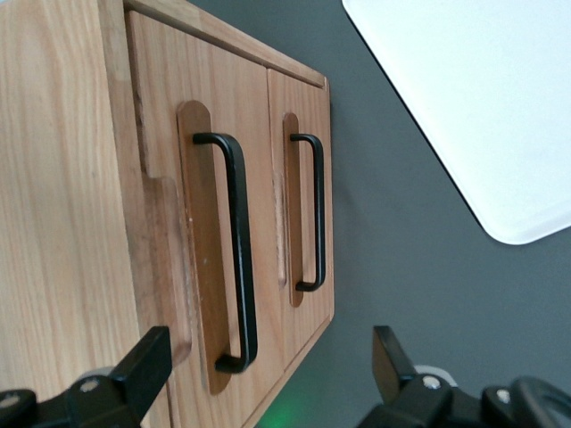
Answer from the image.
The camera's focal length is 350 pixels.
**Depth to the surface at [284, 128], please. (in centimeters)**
34.5 centimetres

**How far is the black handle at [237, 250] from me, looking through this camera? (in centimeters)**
22.5 centimetres

